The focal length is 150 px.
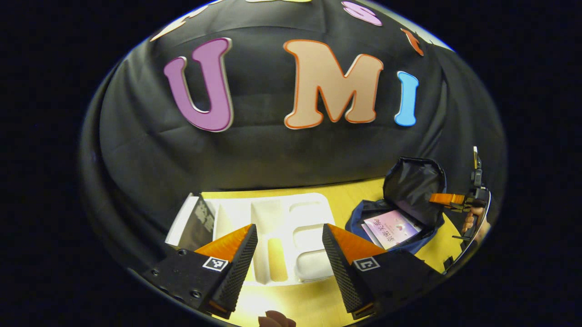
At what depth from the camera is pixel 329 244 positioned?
10.8cm

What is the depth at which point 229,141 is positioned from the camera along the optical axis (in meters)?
0.418

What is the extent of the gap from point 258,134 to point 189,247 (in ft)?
1.225

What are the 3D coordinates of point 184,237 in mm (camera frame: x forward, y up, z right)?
(156, -126, -168)

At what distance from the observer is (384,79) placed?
34.6 centimetres

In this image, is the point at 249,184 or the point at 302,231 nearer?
the point at 302,231

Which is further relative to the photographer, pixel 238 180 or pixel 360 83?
pixel 238 180

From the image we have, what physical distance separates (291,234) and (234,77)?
44.4 centimetres

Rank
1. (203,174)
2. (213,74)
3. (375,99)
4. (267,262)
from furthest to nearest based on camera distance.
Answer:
(203,174), (375,99), (267,262), (213,74)

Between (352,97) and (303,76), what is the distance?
0.551 feet

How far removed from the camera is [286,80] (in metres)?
0.321

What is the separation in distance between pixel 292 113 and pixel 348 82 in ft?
0.680

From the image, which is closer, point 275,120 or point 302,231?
point 302,231

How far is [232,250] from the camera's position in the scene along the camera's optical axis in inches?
3.38

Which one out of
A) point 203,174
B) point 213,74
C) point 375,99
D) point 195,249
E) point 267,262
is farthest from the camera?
point 203,174

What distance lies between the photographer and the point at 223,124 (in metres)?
0.359

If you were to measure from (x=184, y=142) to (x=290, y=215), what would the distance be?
43.0 centimetres

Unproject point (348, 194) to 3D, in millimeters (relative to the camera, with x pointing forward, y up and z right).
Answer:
(572, -132, 241)

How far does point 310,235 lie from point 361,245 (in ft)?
0.650

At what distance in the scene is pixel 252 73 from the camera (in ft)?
0.967

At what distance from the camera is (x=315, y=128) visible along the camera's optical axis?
43.0cm

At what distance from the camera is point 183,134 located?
0.374 metres

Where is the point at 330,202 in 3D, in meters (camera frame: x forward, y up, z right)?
(0.531, -0.158, 0.151)
